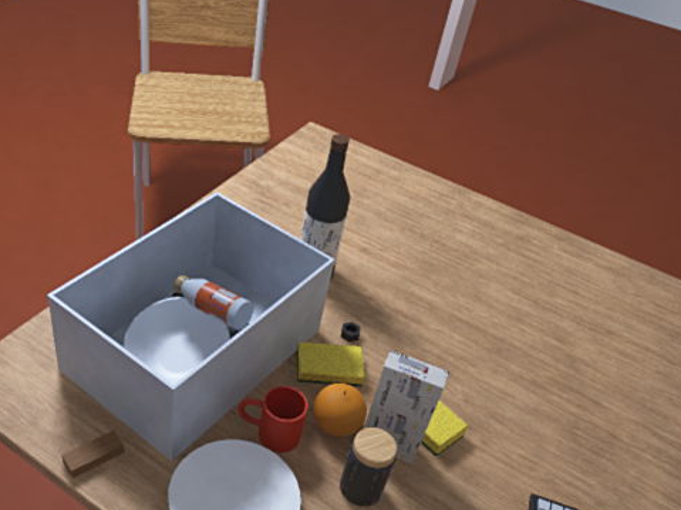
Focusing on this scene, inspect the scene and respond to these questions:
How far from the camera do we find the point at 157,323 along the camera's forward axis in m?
1.185

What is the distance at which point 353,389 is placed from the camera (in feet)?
3.692

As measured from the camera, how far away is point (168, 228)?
47.56 inches

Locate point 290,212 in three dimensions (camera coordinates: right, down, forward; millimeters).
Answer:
(-110, -92, 1571)

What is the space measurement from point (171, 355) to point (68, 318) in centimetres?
19.7

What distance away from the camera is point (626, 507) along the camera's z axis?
1.140m

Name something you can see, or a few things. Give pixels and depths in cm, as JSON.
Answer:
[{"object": "jar", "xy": [368, 466], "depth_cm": 98.9}, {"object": "plate", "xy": [233, 499], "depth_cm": 101.5}, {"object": "box", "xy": [405, 401], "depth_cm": 104.9}, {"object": "bowl", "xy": [174, 337], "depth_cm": 118.5}]

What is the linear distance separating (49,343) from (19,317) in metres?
1.066

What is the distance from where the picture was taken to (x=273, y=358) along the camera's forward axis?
1192 mm

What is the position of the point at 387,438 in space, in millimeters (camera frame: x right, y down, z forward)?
(63, 255, 1012)

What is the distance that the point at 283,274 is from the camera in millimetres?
1288

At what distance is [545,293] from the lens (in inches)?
59.15

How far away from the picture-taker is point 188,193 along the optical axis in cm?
274.4

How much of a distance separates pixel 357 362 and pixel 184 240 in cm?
37.2
